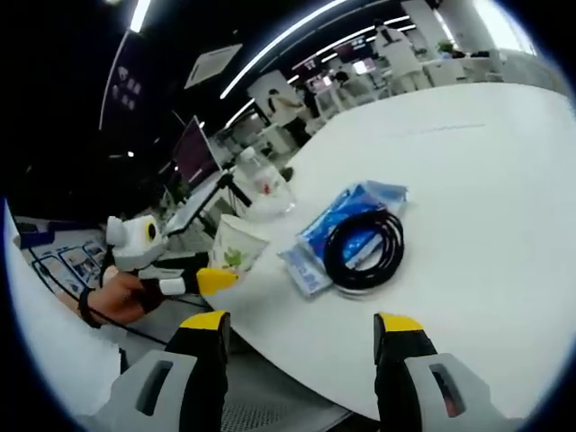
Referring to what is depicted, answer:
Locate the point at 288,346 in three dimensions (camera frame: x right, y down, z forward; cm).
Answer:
(-1.0, 15.9, 21.0)

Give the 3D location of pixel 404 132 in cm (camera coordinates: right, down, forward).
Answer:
(30.0, -25.4, 42.4)

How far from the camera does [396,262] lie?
0.637 ft

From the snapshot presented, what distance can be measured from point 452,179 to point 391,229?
15.9cm

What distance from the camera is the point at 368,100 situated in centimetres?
214.8

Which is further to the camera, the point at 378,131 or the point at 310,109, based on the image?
the point at 310,109

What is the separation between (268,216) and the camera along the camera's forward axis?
517mm

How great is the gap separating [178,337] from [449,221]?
29.9 cm

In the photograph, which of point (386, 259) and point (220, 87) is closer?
point (386, 259)

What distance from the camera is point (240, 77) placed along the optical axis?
3.43 m

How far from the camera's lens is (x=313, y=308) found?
0.776 feet

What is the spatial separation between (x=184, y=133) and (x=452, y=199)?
0.84m

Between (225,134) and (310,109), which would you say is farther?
(225,134)

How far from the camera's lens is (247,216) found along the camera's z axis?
617mm

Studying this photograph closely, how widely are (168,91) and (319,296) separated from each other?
4.38 m

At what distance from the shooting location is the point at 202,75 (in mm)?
2191

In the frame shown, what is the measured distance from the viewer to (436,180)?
0.831 ft

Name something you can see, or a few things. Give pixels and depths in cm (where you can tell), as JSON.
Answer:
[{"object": "packet", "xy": [335, 215], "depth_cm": 29.4}, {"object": "cable", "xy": [365, 247]}]
